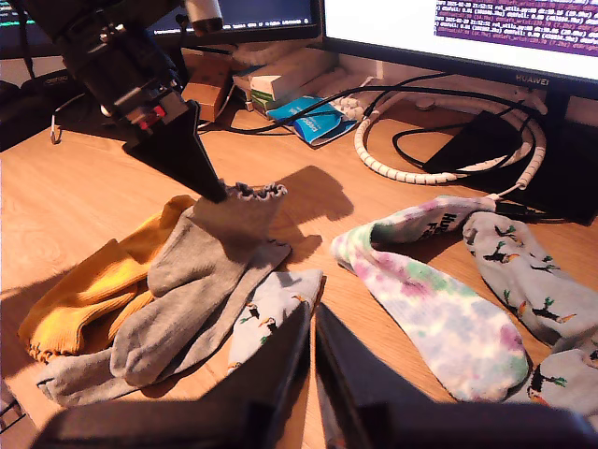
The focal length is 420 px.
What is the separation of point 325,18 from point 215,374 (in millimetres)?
441

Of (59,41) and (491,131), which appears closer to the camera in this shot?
(59,41)

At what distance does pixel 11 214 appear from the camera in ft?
1.870

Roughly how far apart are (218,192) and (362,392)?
292 mm

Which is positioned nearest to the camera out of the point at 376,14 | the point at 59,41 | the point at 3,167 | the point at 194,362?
the point at 59,41

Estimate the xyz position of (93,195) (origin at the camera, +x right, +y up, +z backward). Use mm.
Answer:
(-286, 43, -576)

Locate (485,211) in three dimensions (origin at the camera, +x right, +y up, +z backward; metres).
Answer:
(0.168, 0.014, -0.396)

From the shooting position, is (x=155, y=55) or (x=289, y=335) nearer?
(x=289, y=335)

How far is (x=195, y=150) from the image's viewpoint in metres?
0.330

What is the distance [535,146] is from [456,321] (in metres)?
0.269

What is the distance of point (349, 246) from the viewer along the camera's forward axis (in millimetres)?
366

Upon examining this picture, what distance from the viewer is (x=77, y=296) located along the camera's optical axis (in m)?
0.381

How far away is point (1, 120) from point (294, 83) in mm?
520

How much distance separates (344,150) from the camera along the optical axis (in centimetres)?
56.9

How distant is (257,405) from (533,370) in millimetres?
295

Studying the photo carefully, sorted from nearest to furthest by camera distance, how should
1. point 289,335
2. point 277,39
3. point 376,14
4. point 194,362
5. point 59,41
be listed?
1. point 289,335
2. point 59,41
3. point 194,362
4. point 376,14
5. point 277,39

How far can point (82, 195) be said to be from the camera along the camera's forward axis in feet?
1.897

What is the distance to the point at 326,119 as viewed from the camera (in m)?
0.590

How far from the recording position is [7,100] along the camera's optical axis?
767 millimetres

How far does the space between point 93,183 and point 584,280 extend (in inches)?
23.38

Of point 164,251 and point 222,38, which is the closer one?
point 164,251

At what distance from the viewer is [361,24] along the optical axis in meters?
0.506

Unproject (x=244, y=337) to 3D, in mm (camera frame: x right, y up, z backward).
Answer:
(-51, -93, -355)
